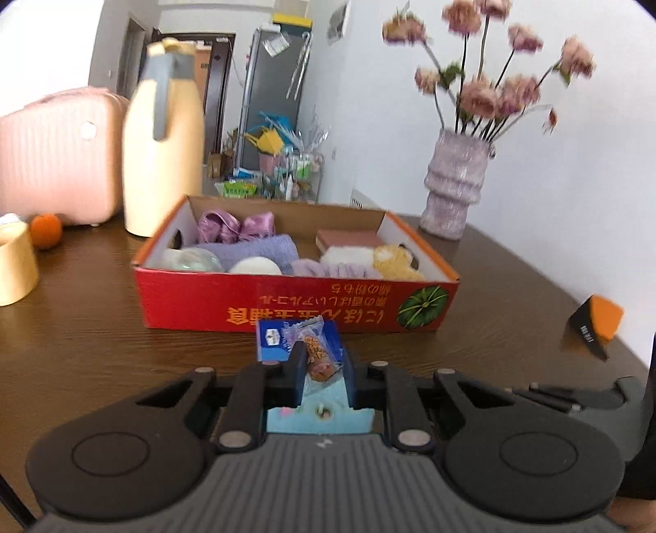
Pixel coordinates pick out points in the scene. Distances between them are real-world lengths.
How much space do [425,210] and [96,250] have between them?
2.141 ft

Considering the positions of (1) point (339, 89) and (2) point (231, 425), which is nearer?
(2) point (231, 425)

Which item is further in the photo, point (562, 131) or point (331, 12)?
point (331, 12)

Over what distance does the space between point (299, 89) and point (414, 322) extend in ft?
9.544

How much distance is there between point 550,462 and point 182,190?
1.580 ft

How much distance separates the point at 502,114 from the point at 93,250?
0.735m

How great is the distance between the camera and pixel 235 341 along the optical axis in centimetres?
27.1

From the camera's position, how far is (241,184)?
8.474 feet

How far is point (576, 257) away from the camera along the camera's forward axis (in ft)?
1.637

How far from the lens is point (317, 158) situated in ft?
6.609

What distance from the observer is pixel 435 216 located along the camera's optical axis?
0.636 metres

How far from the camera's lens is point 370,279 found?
0.274m

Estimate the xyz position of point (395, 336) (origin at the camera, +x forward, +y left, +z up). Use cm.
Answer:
(31.8, -7.4, -6.6)

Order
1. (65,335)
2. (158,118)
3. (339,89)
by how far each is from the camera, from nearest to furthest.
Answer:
(65,335), (158,118), (339,89)

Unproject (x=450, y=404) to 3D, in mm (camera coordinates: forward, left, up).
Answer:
(76, -35, -36)

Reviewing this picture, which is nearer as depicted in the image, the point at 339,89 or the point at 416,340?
the point at 416,340

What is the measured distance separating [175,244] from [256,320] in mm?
151

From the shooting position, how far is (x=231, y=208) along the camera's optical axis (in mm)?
426

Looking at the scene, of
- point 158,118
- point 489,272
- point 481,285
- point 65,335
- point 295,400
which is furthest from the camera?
point 489,272

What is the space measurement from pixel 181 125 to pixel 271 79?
2658 mm

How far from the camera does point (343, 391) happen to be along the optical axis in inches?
7.76

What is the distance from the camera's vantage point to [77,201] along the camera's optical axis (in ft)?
1.233

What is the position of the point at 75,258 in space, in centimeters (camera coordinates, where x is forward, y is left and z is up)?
(33.4, 36.3, 2.5)
